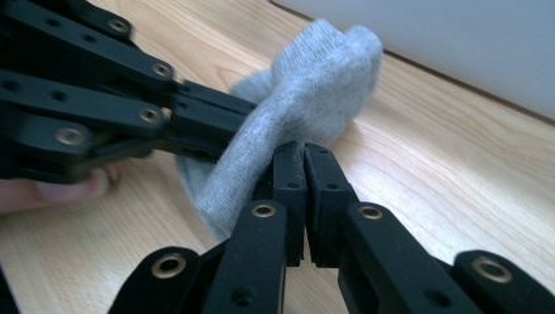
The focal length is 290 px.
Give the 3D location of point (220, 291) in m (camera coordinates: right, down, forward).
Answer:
(-0.009, 0.022, 0.047)

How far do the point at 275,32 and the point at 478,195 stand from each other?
14.5 cm

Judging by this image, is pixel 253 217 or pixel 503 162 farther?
pixel 503 162

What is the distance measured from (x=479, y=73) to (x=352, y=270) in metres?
0.12

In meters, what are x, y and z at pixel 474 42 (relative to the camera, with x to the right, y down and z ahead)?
(0.088, -0.051, 0.126)

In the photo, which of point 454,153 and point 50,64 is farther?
point 454,153

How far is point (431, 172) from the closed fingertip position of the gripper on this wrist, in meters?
0.06

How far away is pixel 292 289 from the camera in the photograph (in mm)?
108

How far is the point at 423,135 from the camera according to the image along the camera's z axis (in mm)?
135

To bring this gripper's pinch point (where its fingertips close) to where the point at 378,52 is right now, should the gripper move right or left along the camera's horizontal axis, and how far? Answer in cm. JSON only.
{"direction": "right", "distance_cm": 2.5}

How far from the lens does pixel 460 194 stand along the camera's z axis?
0.12 meters

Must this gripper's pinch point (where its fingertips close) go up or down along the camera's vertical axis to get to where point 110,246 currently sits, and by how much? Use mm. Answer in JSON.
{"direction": "down", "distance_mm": 33}

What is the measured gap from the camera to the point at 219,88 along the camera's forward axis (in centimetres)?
16.4

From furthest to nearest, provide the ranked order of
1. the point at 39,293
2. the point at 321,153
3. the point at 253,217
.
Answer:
the point at 39,293
the point at 321,153
the point at 253,217

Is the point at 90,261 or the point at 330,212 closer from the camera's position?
the point at 330,212

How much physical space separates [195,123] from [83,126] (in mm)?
33

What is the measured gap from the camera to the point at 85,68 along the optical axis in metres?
0.10

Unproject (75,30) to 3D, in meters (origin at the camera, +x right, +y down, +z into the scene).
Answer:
(-0.068, -0.043, 0.095)

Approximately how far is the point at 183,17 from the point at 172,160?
0.392 feet

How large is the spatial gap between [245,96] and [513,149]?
0.12 m

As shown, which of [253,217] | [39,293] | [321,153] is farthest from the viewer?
[39,293]

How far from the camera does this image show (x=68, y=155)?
80mm

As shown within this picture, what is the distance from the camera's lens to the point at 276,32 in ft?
0.60

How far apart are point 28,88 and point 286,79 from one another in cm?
7.4

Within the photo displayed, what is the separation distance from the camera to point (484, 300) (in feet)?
0.16

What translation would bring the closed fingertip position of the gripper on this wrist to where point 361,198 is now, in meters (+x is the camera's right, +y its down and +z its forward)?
(0.028, 0.011, 0.010)

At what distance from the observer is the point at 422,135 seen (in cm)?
13.5
